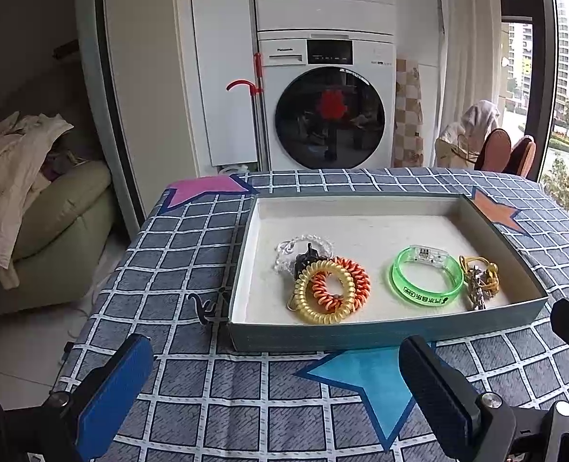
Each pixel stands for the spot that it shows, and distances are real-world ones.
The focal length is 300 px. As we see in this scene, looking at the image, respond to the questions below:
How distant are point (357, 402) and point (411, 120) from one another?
4.746 ft

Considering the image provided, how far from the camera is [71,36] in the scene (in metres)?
1.212

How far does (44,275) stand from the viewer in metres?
0.768

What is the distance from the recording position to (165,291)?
0.938 ft

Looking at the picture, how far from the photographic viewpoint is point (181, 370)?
20.6 centimetres

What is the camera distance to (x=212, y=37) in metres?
1.045

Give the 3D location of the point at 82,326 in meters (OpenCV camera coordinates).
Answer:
(-0.780, 0.356, 0.909)

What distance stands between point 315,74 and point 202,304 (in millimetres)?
1164

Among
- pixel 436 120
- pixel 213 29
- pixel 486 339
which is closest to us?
pixel 486 339

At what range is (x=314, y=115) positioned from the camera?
1.235 meters

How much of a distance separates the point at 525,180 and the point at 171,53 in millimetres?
1077

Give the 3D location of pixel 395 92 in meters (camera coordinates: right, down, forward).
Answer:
(0.532, -0.670, 1.244)

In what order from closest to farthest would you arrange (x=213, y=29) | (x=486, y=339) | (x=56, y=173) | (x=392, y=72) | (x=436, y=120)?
(x=486, y=339)
(x=56, y=173)
(x=213, y=29)
(x=392, y=72)
(x=436, y=120)

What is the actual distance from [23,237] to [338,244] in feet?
3.174

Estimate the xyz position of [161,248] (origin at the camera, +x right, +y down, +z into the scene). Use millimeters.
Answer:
(-155, 20, 354)

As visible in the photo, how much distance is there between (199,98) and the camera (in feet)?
3.849

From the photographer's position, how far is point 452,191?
45.4 cm

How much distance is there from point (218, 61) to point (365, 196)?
1073mm

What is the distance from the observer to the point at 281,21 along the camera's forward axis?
39.85 inches

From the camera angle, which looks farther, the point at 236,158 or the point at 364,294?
the point at 236,158

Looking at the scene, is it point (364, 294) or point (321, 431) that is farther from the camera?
point (364, 294)

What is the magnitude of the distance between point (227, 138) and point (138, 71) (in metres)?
0.544

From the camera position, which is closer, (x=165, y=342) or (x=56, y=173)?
(x=165, y=342)
